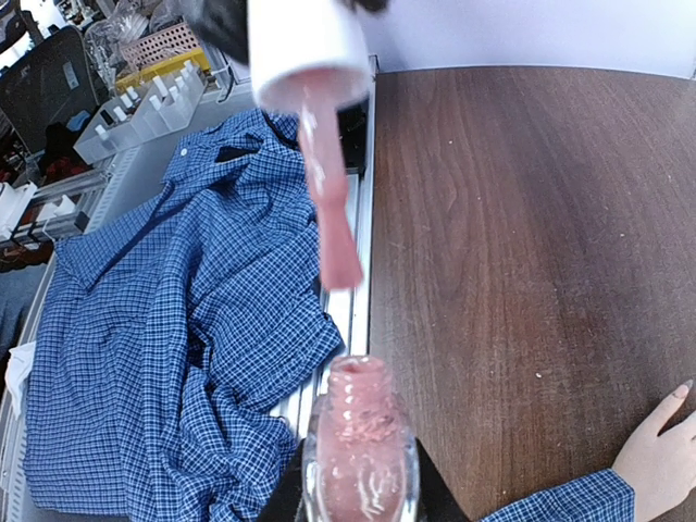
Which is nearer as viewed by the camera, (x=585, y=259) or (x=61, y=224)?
(x=585, y=259)

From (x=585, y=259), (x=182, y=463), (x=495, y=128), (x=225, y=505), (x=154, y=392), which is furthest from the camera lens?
(x=495, y=128)

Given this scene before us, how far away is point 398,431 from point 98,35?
98.5 cm

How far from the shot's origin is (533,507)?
0.708 ft

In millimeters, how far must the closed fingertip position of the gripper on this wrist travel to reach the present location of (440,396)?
230

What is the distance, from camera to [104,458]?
30.1 centimetres

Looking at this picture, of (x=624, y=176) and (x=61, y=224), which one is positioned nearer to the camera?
(x=624, y=176)

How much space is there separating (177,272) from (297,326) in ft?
0.444

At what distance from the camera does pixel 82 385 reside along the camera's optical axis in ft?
1.147

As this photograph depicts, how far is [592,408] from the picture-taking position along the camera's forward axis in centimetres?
26.1

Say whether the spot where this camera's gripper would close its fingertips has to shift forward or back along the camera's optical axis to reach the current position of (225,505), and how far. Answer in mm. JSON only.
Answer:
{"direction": "forward", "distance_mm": 120}

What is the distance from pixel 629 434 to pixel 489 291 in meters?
0.196

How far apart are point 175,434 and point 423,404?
0.217 meters

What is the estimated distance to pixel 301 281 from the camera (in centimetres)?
35.6

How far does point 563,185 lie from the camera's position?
0.391 metres

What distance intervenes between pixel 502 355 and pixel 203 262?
0.311 metres

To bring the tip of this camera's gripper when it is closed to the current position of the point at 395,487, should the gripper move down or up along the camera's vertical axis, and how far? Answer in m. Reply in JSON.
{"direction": "up", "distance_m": 0.017}

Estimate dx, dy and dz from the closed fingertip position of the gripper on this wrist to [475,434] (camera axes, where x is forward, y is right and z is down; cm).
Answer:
(18.4, 10.1, 9.3)

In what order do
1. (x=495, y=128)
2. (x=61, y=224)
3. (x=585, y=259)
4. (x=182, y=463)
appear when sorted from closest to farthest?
(x=182, y=463) < (x=585, y=259) < (x=495, y=128) < (x=61, y=224)

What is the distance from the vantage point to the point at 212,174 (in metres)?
0.425

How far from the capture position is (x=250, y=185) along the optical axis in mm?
439

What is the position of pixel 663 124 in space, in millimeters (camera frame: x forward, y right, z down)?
(414, 493, -213)

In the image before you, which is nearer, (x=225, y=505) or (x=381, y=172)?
(x=225, y=505)

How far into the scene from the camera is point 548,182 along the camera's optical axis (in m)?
0.397

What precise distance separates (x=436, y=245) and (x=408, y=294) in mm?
64

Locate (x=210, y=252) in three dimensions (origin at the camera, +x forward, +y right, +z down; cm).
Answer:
(37.3, -15.2, -0.6)

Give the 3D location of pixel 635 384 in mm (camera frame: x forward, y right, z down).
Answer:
(259, 261, 116)
